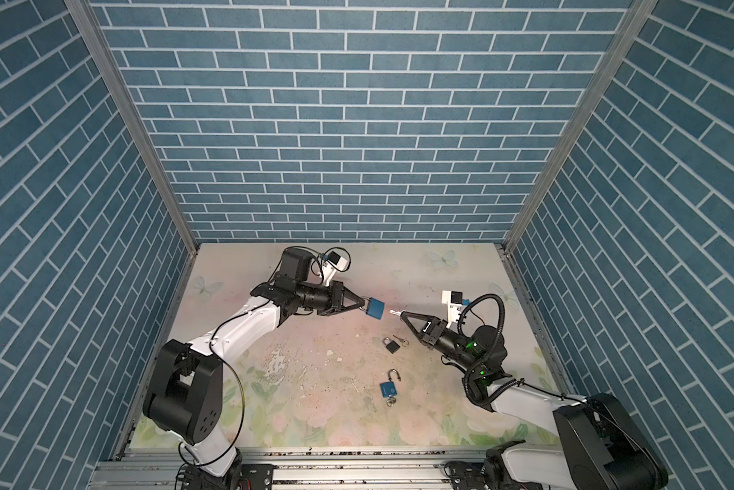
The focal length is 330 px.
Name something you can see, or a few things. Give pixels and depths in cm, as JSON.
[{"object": "blue padlock near with key", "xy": [388, 389], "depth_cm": 88.3}, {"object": "black padlock with keys", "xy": [392, 345], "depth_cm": 97.8}]
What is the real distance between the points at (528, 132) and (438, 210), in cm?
33.5
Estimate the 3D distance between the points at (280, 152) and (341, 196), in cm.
23.8
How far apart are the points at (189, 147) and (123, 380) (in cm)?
66.7
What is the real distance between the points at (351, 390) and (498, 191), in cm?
79.3
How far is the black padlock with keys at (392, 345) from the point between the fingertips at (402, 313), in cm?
21.3
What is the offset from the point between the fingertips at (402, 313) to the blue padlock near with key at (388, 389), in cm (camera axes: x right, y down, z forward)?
-2.2, 21.1, 8.4
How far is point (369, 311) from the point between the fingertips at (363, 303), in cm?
2.4
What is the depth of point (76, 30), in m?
0.72
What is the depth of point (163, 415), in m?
0.47
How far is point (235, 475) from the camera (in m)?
0.66
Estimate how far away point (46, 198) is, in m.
0.64
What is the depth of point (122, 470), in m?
0.78
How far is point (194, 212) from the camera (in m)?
1.15
